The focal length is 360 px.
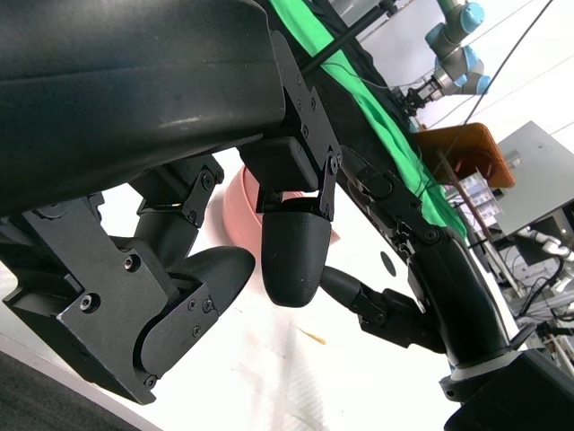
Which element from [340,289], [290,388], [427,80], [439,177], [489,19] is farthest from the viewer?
[489,19]

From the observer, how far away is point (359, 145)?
930 mm

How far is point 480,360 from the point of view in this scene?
0.683 feet

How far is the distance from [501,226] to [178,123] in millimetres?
1648

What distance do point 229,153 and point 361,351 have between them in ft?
0.98

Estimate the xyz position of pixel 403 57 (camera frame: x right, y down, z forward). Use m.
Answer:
(0.630, -0.897, 2.000)

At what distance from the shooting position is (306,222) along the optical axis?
0.14 metres

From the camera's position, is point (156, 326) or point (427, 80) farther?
point (427, 80)

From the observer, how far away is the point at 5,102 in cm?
4.8

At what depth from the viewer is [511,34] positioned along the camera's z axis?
1.90 meters

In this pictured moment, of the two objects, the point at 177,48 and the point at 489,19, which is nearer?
the point at 177,48

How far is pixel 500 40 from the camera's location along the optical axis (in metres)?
1.93

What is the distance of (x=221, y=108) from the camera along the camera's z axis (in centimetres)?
7.6

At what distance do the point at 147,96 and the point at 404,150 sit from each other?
1.05m

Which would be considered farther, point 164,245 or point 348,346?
point 348,346

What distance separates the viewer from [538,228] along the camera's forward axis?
2.74m

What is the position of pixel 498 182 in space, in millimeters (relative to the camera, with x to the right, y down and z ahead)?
(674, -107, 1153)

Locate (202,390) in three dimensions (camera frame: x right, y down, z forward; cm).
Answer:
(-6.2, 12.0, 24.3)

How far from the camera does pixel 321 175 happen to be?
135mm

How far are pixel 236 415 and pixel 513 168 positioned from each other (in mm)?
1684

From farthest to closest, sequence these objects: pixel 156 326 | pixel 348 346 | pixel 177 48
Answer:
pixel 348 346 > pixel 156 326 > pixel 177 48

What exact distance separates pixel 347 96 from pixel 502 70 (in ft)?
5.39
